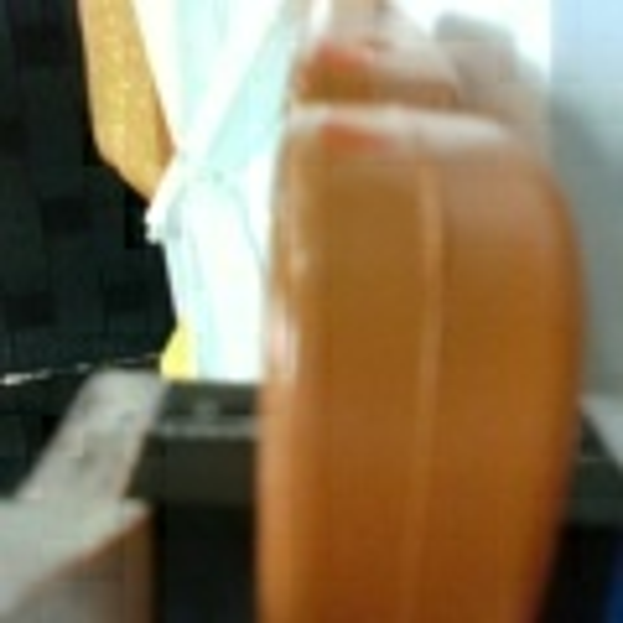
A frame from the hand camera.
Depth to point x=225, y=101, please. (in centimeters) It's 13.6 centimeters away.
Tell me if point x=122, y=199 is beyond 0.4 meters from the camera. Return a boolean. True
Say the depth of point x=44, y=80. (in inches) Point x=44, y=80 sits about 22.6 inches away.
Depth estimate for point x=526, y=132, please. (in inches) Roughly 2.7 inches.
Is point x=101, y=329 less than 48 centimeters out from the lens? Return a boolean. False
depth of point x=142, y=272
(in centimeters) Close to 64.9 centimeters.
